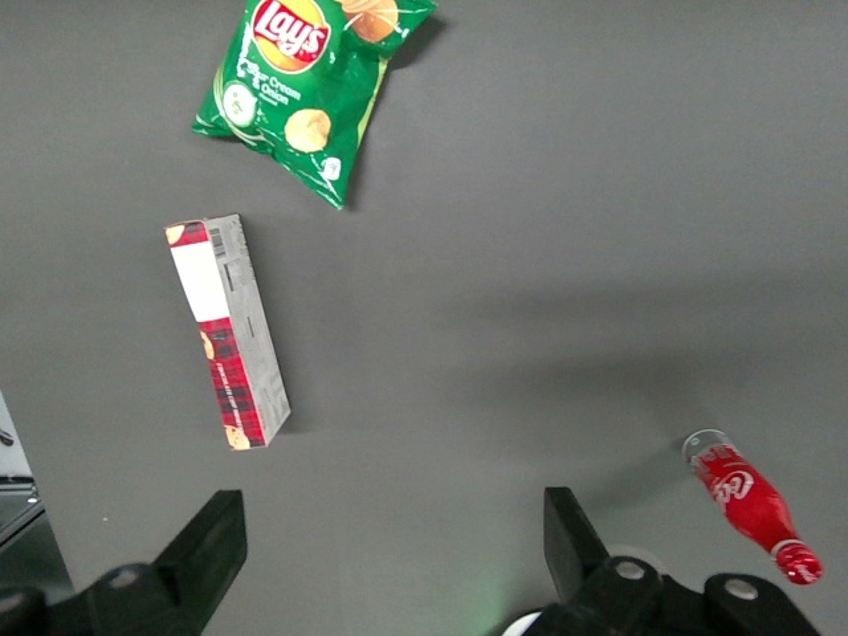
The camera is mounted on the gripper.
what sideways move puts the gripper in line with the box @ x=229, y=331?
left by 0.179 metres
Along the approach direction, how far is the box past the fingertips?
roughly 0.342 metres
